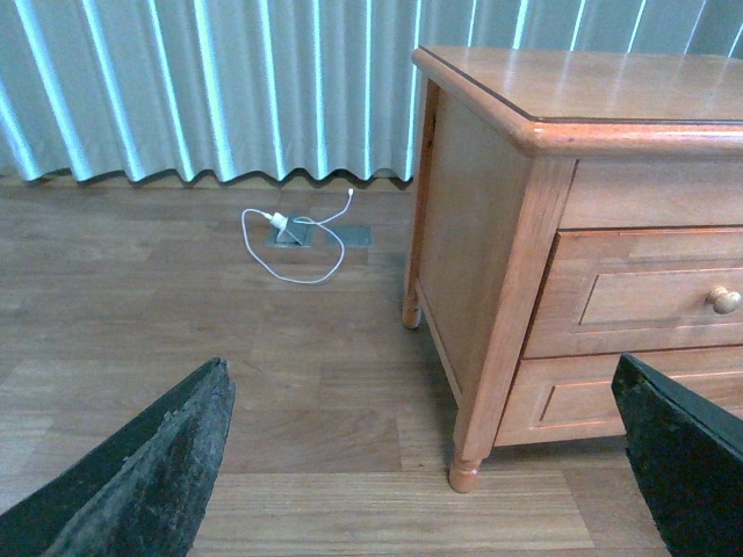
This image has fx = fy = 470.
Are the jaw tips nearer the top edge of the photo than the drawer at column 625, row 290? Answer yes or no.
no

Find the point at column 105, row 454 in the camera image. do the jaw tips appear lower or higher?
higher

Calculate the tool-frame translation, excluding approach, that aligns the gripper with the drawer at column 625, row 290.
23.8cm right, then 16.0cm down

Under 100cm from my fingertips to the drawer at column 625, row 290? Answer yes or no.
yes

